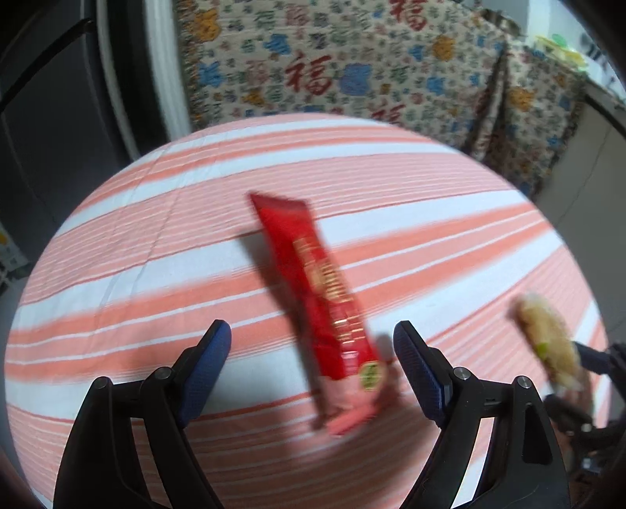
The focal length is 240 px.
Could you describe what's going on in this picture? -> A gripper with two black fingers and dark blue pads is reaching toward a slim red packet on a round surface covered in pink, orange and white stripes. Another, blurry packet in pale yellowish tones sits near the right edge. Behind are a patterned cloth with red Chinese characters and a dark, glossy surface at the upper left.
how far away is the striped round table at pixel [157, 242] from the camera in this shot -> 13.9 cm or so.
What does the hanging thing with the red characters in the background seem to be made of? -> It seems to be made of printed fabric.
From where this photo was taken, how far away is the spot at [169, 144]? -> Roughly 22.1 cm from the viewpoint.
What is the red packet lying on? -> A round, striped tabletop
